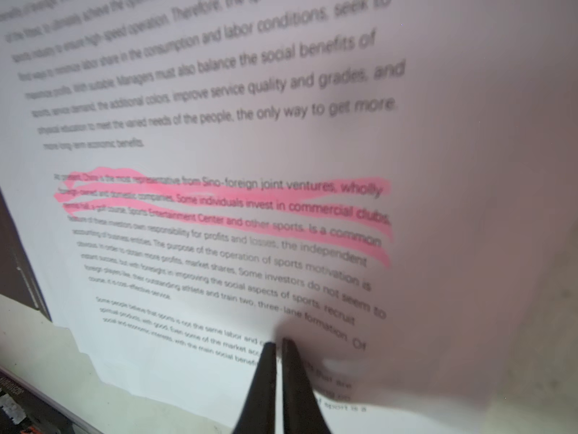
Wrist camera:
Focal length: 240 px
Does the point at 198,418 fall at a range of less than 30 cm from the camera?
Yep.
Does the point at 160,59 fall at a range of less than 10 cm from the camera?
Yep.
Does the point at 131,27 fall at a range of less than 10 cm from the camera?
Yep.
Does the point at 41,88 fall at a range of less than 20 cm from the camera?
Yep.
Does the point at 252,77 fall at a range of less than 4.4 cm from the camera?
Nope.
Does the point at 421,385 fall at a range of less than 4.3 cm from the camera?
Nope.
